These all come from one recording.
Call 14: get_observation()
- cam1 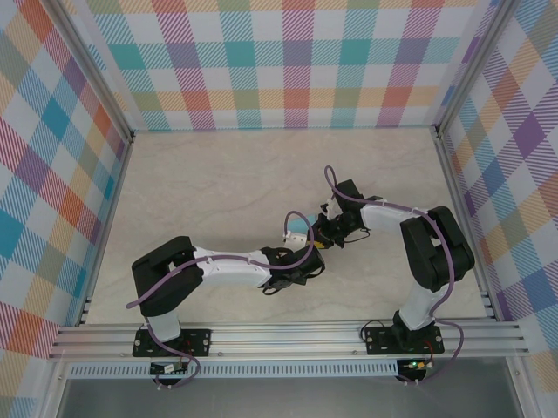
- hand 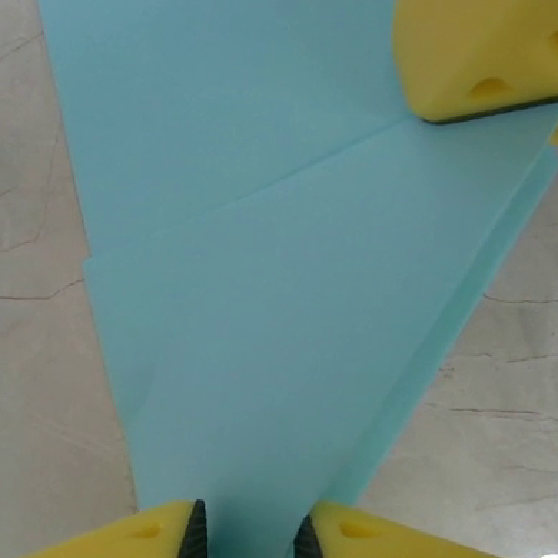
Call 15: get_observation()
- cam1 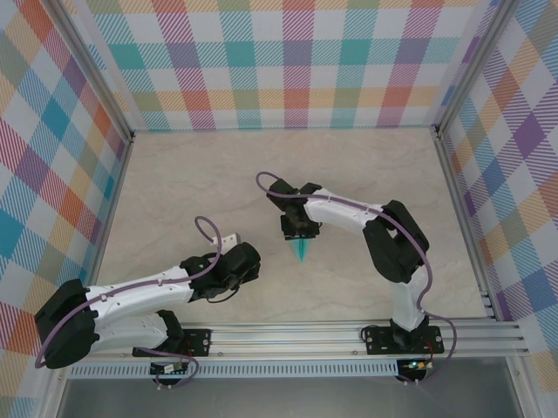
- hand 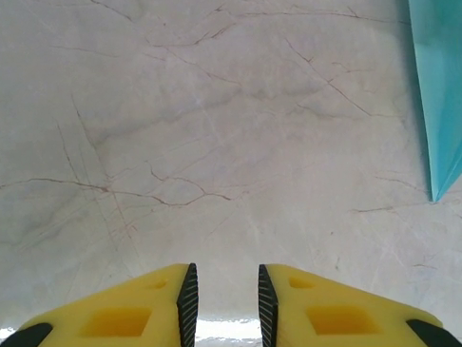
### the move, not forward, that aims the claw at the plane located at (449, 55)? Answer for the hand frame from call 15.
4.9 inches to the right and 1.0 inches up

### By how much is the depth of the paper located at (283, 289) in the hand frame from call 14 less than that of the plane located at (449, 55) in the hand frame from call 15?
3.8 inches

